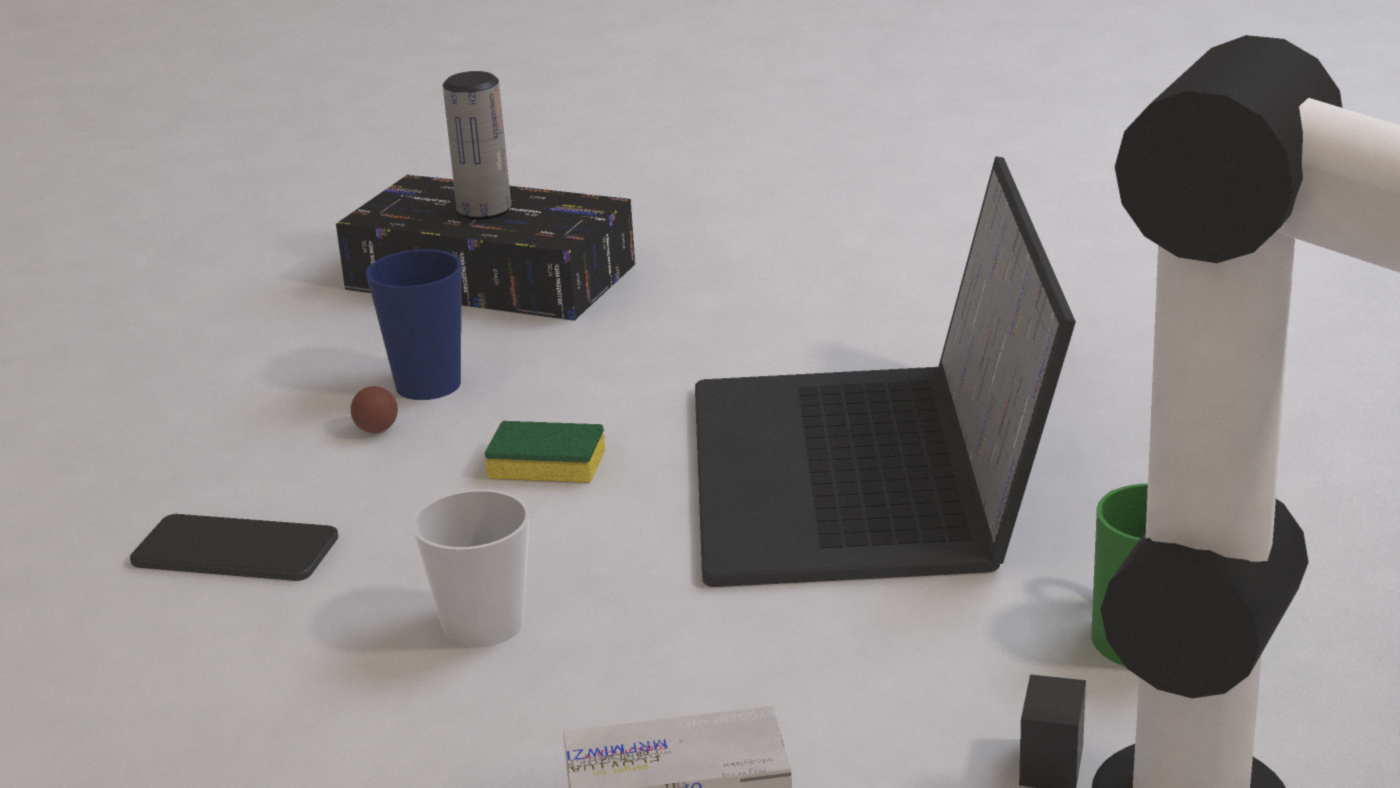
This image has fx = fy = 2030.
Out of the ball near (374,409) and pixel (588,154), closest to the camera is the ball near (374,409).
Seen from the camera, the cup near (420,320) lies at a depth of 1.73 m.
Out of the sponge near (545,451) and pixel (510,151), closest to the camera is the sponge near (545,451).
